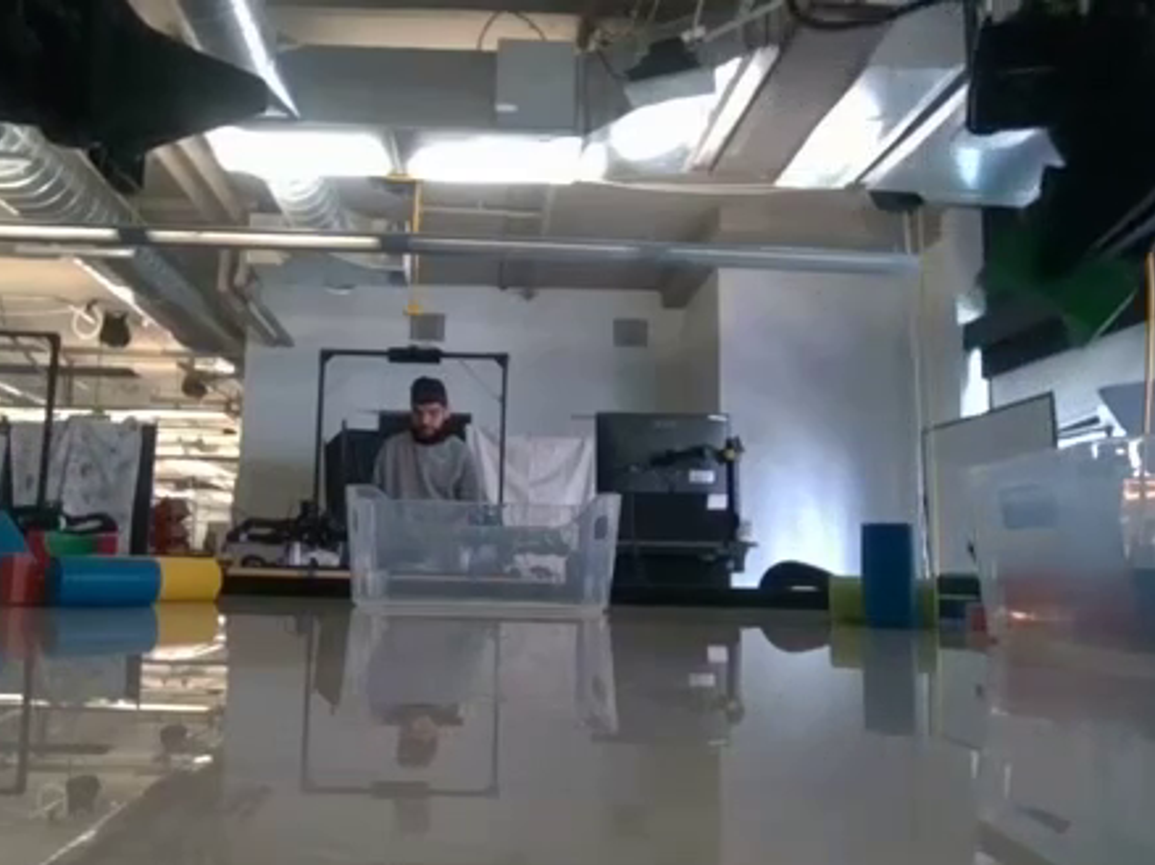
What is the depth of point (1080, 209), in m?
0.39
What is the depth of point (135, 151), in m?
0.43
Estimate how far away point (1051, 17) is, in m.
0.39
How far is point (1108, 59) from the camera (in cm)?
39.1
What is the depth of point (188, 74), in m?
0.40
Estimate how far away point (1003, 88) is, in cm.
43.0
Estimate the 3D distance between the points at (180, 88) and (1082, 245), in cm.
41.6
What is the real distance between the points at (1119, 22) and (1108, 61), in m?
0.03
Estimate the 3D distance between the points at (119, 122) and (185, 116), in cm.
2.9
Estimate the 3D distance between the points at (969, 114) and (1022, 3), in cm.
5.7
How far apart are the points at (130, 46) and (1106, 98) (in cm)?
43.4
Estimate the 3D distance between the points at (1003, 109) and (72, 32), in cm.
45.1
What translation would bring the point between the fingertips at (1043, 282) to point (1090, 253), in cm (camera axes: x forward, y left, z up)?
-1.1, -1.4, 1.1
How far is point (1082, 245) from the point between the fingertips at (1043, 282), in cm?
2.1
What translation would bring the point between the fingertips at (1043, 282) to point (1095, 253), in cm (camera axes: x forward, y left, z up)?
0.1, -2.5, 1.4
